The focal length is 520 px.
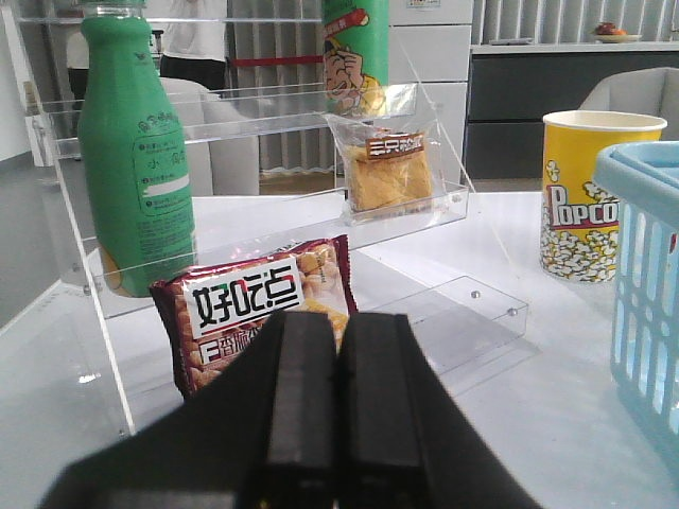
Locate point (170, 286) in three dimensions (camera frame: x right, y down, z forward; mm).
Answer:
(-106, 35, 324)

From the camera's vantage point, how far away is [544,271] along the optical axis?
0.62 m

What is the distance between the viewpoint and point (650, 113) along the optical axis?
160.8 cm

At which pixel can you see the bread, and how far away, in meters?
[389, 175], 0.472 meters

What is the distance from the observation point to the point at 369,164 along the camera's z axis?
18.37 inches

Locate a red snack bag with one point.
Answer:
(249,308)

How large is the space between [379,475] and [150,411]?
15.02 inches

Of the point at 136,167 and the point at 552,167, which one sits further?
the point at 552,167

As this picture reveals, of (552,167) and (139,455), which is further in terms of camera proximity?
(552,167)

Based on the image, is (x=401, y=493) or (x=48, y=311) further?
(x=48, y=311)

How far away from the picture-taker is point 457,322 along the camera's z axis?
519 mm

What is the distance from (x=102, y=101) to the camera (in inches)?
12.77

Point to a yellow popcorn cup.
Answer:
(594, 195)

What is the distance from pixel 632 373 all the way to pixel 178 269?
333 millimetres

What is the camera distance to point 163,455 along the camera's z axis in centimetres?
6.6

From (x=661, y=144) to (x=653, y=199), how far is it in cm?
12.7

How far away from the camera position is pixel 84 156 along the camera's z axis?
0.34 meters

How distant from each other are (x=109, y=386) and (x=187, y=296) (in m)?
0.17

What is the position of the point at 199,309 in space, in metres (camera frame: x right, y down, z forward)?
(-0.088, 0.049, 0.328)

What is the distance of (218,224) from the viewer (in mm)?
814

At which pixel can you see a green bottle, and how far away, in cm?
(136, 159), 33.0 cm
